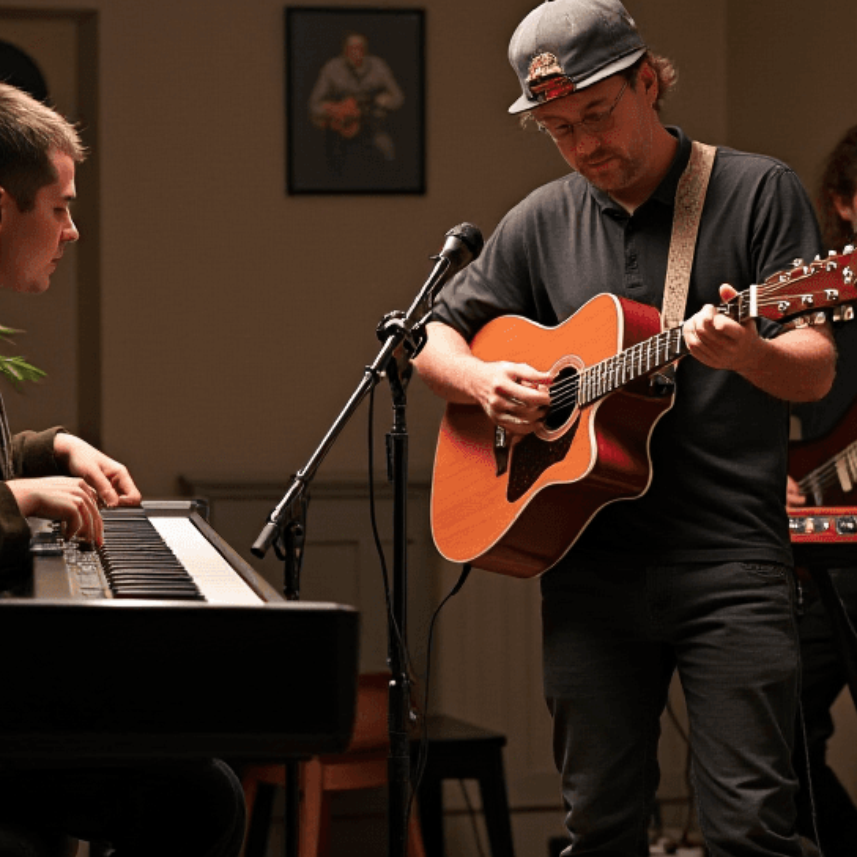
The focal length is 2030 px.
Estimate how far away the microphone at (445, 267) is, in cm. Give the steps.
Opposite edges: (475, 225), (402, 345)
Physical size across the view ≈ 18.0 cm
Apparent size = sqrt((475 - 402)^2 + (345 - 225)^2) = 140 px
Distance = focal length * physical size / apparent size = 2030 * 18.0 / 140 = 261.0 cm
